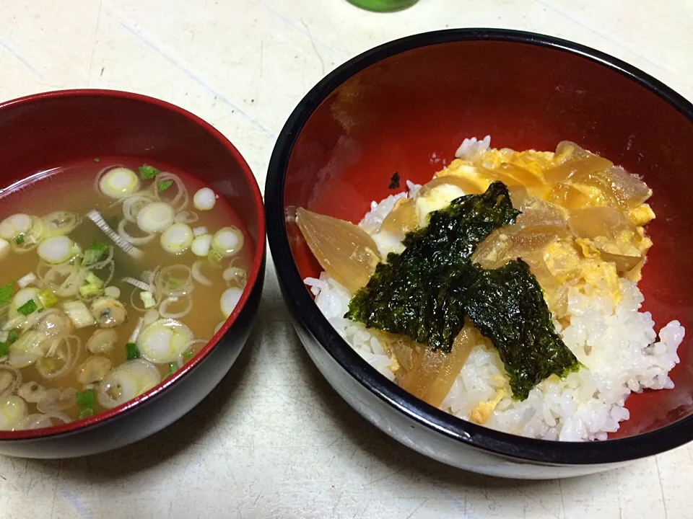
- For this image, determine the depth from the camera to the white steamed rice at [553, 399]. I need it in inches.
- Along the camera's viewing axis, the white steamed rice at [553, 399] is 10.4 inches out.
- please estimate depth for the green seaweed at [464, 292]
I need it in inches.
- The estimated depth of the green seaweed at [464, 292] from the camera is 10.4 inches.
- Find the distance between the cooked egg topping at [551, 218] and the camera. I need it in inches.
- The scene depth at the cooked egg topping at [551, 218] is 11.4 inches.
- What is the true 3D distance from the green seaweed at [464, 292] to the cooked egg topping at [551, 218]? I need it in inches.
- Measured point to point, the green seaweed at [464, 292] and the cooked egg topping at [551, 218] are 1.9 inches apart.
